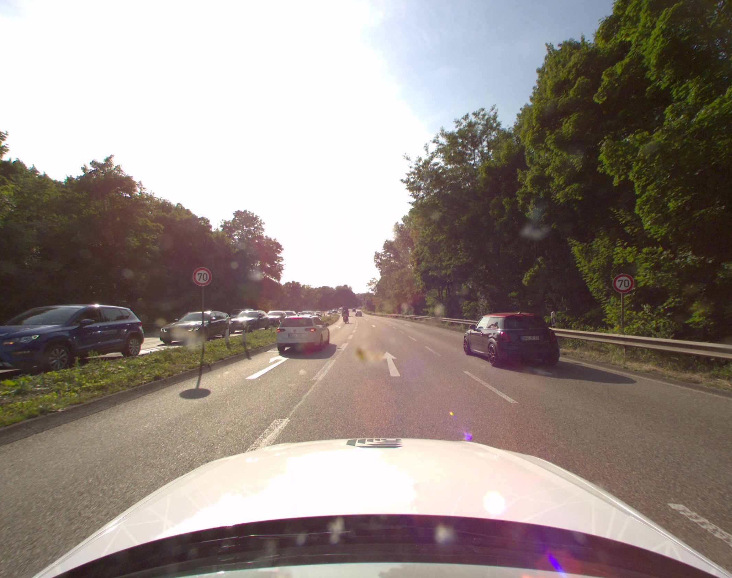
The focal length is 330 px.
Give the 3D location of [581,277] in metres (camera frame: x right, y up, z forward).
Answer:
(10.43, 0.54, 16.15)

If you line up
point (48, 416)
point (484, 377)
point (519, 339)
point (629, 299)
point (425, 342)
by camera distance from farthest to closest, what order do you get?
point (425, 342) > point (629, 299) > point (519, 339) > point (484, 377) > point (48, 416)

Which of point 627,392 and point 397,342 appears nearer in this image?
point 627,392

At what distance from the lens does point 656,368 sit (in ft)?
25.2

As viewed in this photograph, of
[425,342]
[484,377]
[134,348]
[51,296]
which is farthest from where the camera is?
[51,296]

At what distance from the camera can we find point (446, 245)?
2924 centimetres

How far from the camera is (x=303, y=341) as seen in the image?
478 inches

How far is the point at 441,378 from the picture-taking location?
24.4 feet

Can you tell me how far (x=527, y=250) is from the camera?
19484mm

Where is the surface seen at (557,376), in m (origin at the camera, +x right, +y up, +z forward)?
(4.29, -1.95, 7.35)

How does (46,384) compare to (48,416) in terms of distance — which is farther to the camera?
(46,384)

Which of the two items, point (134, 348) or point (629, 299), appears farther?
point (629, 299)

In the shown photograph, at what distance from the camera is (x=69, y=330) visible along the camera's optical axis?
313 inches

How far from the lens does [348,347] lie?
14.5 m

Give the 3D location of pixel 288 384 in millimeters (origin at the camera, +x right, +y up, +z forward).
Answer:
(-1663, -2047, 7096)

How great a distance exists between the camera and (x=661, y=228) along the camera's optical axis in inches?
414

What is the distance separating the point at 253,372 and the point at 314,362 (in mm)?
2099

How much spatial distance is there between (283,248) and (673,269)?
6601cm

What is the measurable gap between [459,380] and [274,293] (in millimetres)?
62110

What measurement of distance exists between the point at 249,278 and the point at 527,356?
193 feet

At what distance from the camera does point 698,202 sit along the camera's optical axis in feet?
35.0

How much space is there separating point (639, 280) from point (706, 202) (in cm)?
282

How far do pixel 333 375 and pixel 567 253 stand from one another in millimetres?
15087
